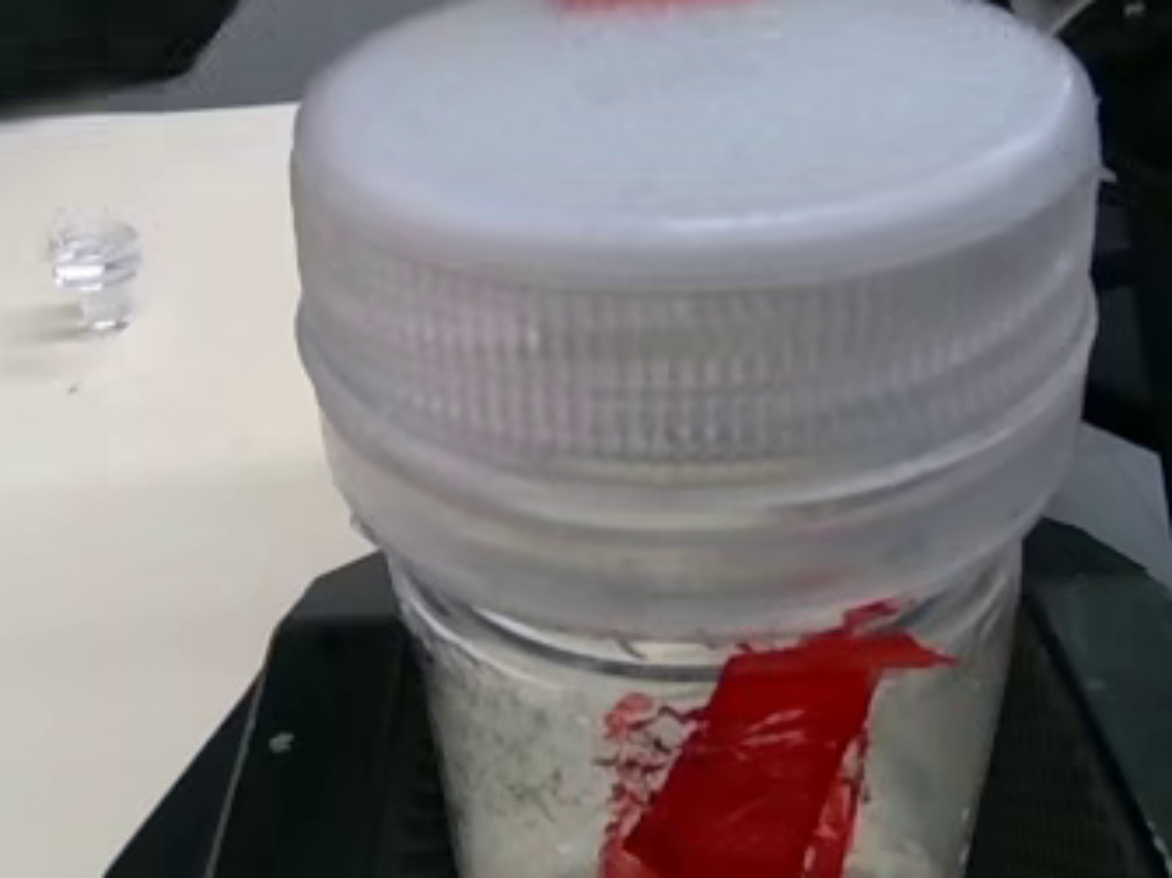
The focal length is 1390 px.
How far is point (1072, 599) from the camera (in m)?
0.07
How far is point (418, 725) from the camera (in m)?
0.07
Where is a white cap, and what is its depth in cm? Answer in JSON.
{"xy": [701, 288], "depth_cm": 5.2}
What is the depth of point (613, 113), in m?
0.06
